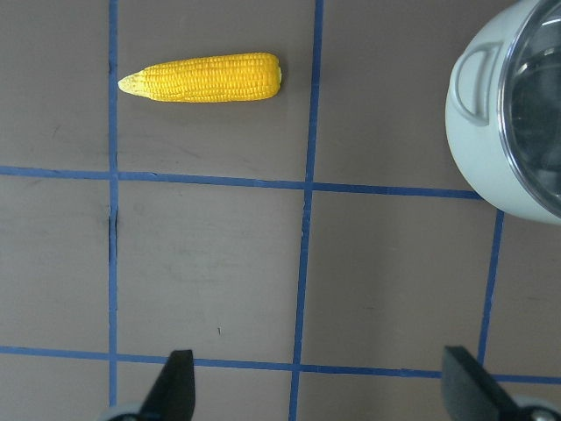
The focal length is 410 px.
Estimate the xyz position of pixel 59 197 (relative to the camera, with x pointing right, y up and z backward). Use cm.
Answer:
(-27.8, 1.5, -50.0)

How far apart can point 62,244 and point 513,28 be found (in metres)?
0.542

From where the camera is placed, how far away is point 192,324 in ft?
1.710

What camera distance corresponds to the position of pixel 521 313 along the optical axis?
51.7cm

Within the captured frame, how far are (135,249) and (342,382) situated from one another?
1.040 feet

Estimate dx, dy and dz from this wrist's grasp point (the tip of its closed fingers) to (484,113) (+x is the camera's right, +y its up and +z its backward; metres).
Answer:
(0.174, 0.148, -0.216)

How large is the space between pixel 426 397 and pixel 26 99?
62.6 cm

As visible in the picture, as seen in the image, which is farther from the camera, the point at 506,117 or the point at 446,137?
the point at 446,137

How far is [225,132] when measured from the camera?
0.489 meters

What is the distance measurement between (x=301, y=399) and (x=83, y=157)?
41.4 centimetres

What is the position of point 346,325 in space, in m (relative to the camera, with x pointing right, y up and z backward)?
(0.080, -0.149, -0.520)

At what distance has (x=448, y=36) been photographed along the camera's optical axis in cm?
47.2

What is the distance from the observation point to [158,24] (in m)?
0.473

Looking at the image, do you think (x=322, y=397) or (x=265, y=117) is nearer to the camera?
(x=265, y=117)

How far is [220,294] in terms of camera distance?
0.515 meters

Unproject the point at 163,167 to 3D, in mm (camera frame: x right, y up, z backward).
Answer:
(-147, 52, -494)

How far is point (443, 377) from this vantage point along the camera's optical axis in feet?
0.477

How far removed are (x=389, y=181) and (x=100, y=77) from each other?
36.8 centimetres

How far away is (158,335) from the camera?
20.61 inches

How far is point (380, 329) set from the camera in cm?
52.0

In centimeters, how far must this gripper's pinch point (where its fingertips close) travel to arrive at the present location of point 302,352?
38.6

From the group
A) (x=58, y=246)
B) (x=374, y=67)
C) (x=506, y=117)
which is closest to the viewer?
(x=506, y=117)

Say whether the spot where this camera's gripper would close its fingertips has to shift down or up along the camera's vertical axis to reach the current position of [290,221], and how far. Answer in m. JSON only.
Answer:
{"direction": "up", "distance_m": 0.044}

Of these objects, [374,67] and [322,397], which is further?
[322,397]

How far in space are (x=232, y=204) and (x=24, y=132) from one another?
26.5 cm

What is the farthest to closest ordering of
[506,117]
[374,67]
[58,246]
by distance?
[58,246] → [374,67] → [506,117]

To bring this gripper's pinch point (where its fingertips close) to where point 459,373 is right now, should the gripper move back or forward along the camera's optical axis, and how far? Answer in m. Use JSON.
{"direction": "back", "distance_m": 0.030}
